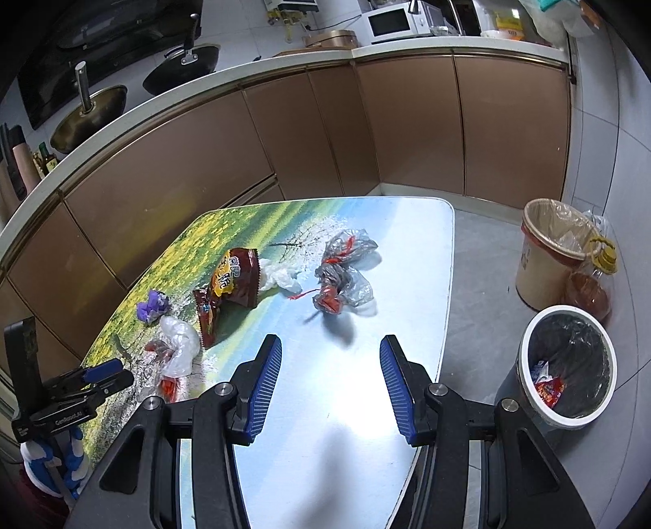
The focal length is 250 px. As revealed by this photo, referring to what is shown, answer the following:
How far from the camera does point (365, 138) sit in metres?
1.056

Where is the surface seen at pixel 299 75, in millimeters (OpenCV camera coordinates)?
(-110, -715, 671)

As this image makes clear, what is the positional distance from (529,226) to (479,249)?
0.366 meters

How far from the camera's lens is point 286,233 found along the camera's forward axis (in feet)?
1.261

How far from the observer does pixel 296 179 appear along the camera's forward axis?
84.0cm

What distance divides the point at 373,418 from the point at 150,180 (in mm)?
665

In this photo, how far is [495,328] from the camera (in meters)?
0.634

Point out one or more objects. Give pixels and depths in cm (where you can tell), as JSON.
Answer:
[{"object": "clear liner", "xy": [564, 228]}, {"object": "black liner", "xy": [567, 366]}, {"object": "crumpled purple wrapper", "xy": [153, 306], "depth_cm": 30.6}, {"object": "oil bottle", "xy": [590, 289]}]

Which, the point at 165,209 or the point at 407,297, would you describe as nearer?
the point at 407,297

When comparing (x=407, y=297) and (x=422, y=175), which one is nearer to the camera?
(x=407, y=297)

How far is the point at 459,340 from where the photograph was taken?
2.129 ft

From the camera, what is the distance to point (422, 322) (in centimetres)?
21.5

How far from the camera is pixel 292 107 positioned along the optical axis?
711 mm

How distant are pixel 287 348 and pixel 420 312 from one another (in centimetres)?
13.1

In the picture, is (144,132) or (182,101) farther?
(182,101)

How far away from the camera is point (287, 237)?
0.375m

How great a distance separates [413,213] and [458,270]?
0.611 meters

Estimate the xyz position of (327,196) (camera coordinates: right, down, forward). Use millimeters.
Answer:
(-12, -330, 993)
